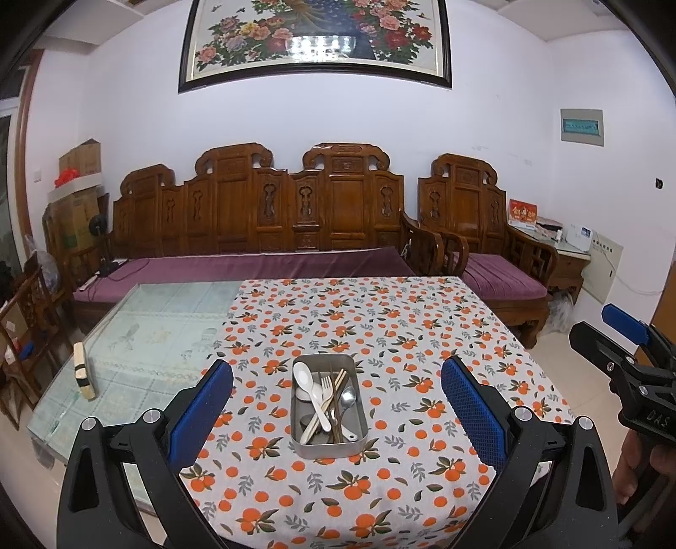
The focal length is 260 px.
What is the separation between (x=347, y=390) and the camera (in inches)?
18.94

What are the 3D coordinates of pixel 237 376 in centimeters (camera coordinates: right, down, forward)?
(-22.0, 19.4, 51.9)

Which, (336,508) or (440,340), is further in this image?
(440,340)

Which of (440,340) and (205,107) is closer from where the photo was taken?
(440,340)

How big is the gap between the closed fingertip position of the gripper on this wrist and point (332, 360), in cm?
41.4

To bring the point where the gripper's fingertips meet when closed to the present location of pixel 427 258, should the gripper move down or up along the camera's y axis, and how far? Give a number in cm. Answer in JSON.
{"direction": "up", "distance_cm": 17.1}

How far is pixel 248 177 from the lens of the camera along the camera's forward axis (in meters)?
1.42

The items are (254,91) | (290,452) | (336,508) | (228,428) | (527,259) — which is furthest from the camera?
(527,259)

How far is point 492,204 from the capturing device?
1.52m

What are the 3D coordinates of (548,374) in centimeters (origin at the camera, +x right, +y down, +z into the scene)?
(122.6, 50.5, 108.1)

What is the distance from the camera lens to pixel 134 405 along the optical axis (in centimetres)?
39.8

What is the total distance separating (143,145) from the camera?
126.0cm

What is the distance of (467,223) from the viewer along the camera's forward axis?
1.55 m

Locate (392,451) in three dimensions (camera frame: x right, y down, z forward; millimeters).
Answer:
(93, 278, 371)

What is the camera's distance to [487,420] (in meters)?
0.07

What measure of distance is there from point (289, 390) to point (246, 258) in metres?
1.07

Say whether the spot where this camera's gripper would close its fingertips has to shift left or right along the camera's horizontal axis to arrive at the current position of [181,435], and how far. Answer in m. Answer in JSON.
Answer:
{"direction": "left", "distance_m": 0.050}

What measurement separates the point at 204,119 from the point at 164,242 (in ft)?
2.83

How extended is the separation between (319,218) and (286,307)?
0.87 m

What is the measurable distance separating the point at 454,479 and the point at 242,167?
1696mm

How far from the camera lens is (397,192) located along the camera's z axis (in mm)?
1491

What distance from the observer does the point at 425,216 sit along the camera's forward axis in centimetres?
154.2

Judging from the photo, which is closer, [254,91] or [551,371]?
[551,371]

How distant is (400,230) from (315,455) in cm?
140.4

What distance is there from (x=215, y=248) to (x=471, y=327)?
1465mm

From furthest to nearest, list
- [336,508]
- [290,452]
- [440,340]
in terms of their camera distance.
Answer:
[440,340] > [290,452] > [336,508]

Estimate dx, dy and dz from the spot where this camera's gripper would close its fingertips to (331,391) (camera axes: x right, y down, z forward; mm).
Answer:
(-12, 164, 338)
